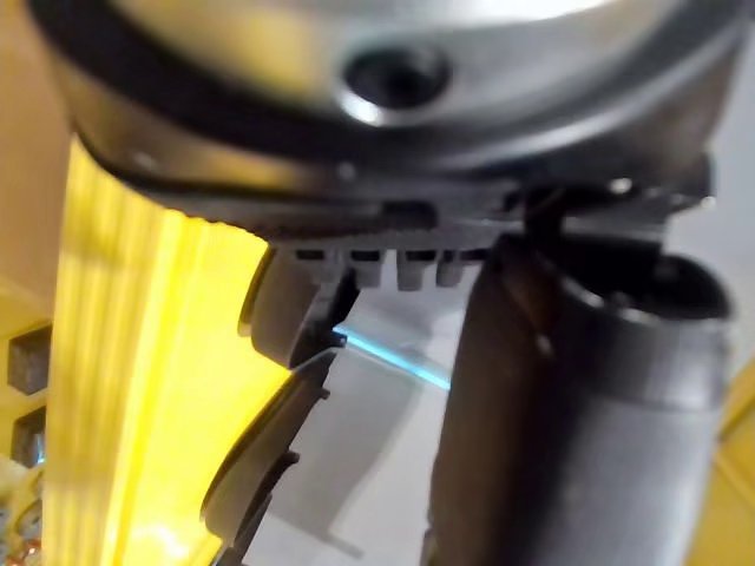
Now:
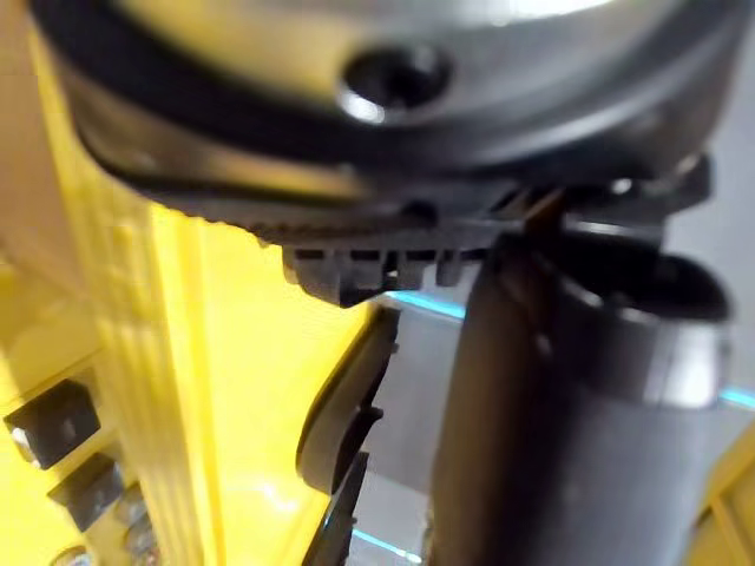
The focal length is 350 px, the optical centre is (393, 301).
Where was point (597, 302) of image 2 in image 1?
on the gripper
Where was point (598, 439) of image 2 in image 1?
on the gripper
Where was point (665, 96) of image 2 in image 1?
on the gripper
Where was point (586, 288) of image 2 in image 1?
on the gripper
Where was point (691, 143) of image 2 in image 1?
on the gripper
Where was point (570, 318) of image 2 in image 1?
on the gripper
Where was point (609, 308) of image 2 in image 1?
on the gripper
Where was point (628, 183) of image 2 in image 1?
on the gripper
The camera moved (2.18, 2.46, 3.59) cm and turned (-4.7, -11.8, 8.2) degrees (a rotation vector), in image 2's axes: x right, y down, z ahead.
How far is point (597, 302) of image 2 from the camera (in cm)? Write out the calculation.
Same point in image 1: it moves with the camera, so can't triangulate
Depth ~ 4.2 cm
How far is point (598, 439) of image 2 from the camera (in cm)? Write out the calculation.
Same point in image 1: it moves with the camera, so can't triangulate
Depth ~ 4.4 cm
